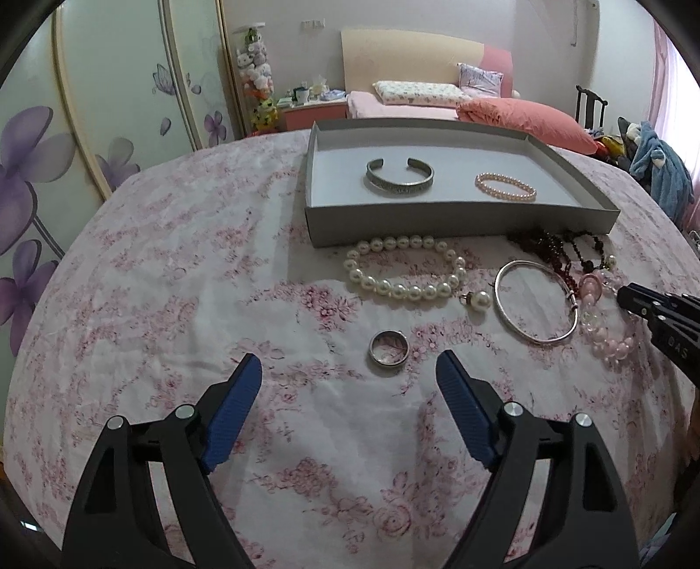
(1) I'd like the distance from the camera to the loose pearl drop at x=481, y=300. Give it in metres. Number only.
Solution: 0.146
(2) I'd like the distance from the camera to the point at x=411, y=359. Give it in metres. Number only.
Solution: 0.135
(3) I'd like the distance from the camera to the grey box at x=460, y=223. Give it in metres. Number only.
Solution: 0.181
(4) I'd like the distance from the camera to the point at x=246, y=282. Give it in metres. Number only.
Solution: 0.174
